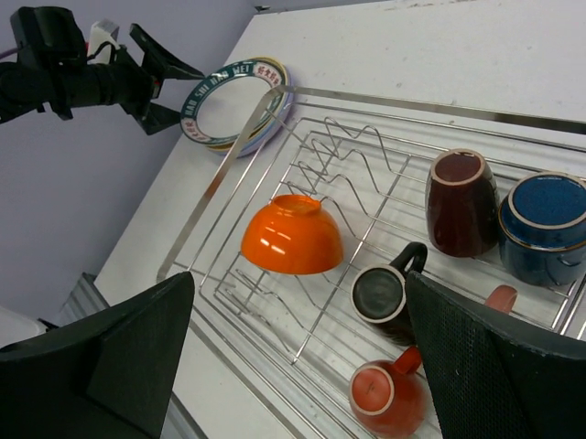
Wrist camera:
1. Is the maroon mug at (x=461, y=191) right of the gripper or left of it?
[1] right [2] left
[1]
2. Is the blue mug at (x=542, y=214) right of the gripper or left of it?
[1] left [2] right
[2]
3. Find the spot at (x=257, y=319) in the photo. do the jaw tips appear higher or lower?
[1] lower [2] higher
[2]
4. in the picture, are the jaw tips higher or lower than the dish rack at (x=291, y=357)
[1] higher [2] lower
[1]
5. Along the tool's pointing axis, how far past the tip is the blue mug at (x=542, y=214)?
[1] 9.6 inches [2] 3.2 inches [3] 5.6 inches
[2]
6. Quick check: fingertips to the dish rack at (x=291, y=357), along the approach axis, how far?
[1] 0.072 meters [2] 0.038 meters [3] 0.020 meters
[1]
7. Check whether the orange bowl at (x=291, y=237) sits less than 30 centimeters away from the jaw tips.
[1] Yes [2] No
[1]
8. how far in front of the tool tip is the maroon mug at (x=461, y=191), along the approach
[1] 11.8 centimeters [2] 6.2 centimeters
[1]
